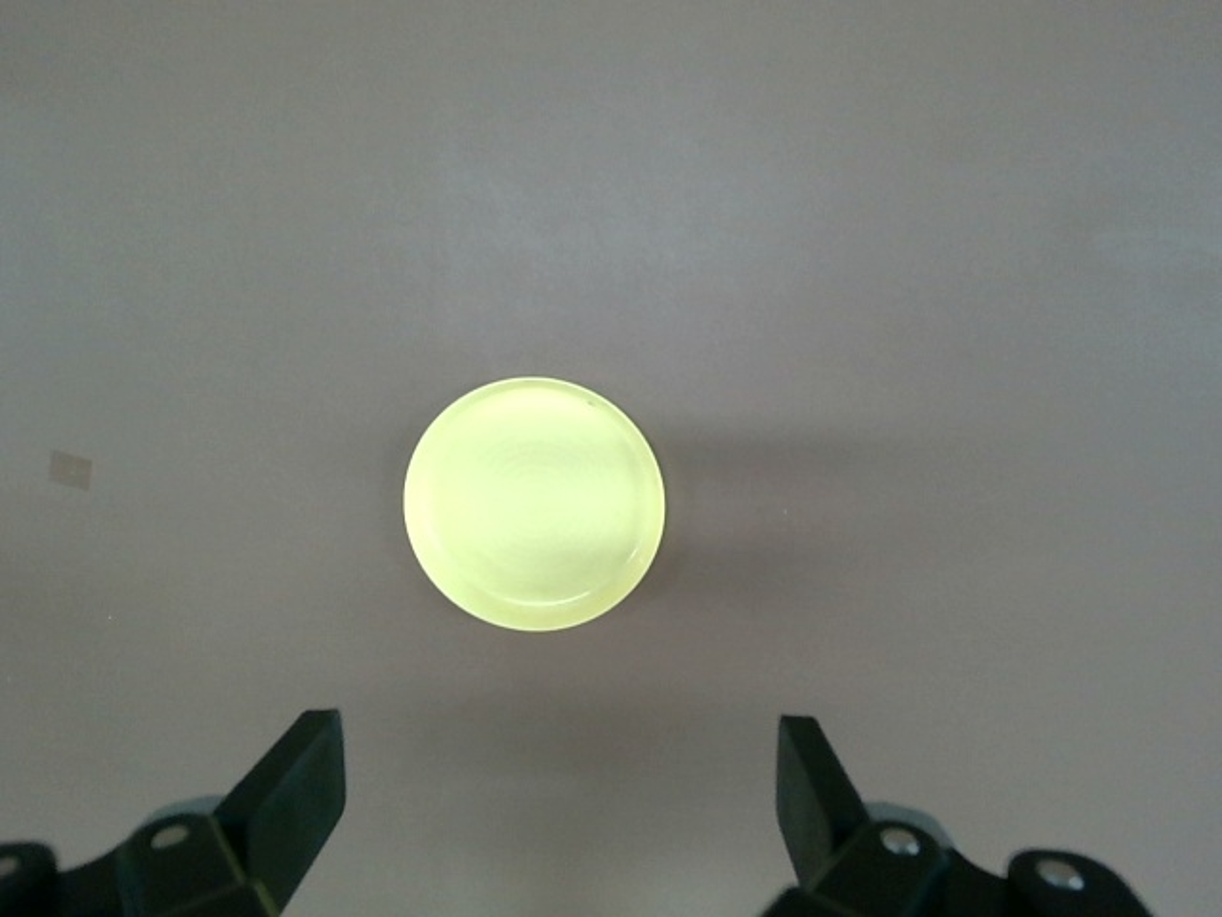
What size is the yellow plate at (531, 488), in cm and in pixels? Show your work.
Actual size: about 18.5 cm
Edge pixels: (405, 504), (663, 504)
Size in pixels = 663 - 405 = 258 px
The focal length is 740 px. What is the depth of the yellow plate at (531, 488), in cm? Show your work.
Distance = focal length * actual size / size in pixels = 740 * 18.5 / 258 = 53.1 cm
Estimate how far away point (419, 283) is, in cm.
52.0
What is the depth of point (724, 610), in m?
0.556
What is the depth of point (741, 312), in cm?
52.1
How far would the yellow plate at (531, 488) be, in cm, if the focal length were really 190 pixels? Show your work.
Distance = focal length * actual size / size in pixels = 190 * 18.5 / 258 = 13.6 cm
